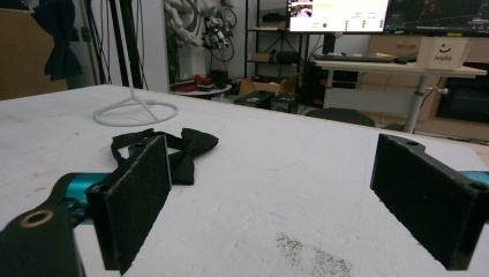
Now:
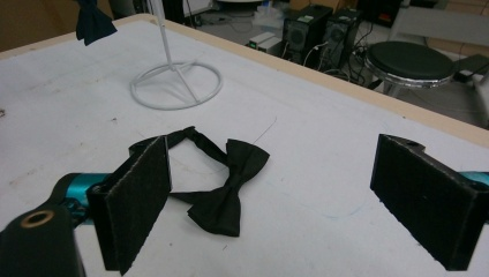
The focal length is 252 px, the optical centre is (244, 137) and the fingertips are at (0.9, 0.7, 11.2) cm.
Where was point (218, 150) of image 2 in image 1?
[174, 138]
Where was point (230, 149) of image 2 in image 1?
[184, 134]
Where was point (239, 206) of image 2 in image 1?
[193, 166]
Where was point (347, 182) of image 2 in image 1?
[284, 152]
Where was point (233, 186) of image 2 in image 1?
[188, 152]
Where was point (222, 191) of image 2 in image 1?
[179, 154]
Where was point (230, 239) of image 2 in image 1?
[186, 186]
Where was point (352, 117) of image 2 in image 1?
[286, 122]
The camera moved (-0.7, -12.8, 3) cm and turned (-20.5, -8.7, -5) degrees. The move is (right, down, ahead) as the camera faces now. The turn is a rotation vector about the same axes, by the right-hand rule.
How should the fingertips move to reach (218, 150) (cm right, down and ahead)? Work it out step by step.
In image 1: (174, 138)
Lens distortion: small
With the camera's turn undone = (174, 138) rotated by (20.5, 8.7, 5) degrees = (215, 40)
Disparity in y = 40 - 150 = -110 px
Pixels from centre = 40 - 137 = -97 px
Depth = (focal length · move down - pixels from centre · move ahead) / disparity = (252 · (-12.8) - (-97) · 3) / (-110) = (-3225.6 - (-291)) / (-110) = -2934.6 / (-110) = 26.7 cm
Right of the camera = (x - centre x) · depth / focal length = (218 - 244) · 26.7 / 252 = -2.8 cm
Down from the camera = (y - centre y) · depth / focal length = (150 - 137) · 26.7 / 252 = 1.4 cm
From the fingertips = (right, down, depth) - fingertips = (-2.8, 1.4, 26.7) - (0.9, 0.7, 11.2) = (-3.7, 0.7, 15.5) cm
Is that point where the fingertips would close? no
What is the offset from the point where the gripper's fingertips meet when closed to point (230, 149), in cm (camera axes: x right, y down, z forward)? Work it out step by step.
In image 1: (184, 134)
Lens distortion: small
With the camera's turn undone = (184, 134) rotated by (20.5, 8.7, 5) degrees = (225, 37)
Disparity in y = 37 - 149 = -112 px
Pixels from centre = 37 - 137 = -100 px
Depth = (focal length · move down - pixels from centre · move ahead) / disparity = (252 · (-12.8) - (-100) · 3) / (-112) = (-3225.6 - (-300)) / (-112) = -2925.6 / (-112) = 26.1 cm
Right of the camera = (x - centre x) · depth / focal length = (230 - 244) · 26.1 / 252 = -1.5 cm
Down from the camera = (y - centre y) · depth / focal length = (149 - 137) · 26.1 / 252 = 1.2 cm
From the fingertips = (right, down, depth) - fingertips = (-1.5, 1.2, 26.1) - (0.9, 0.7, 11.2) = (-2.4, 0.5, 14.9) cm
Is that point where the fingertips would close? no
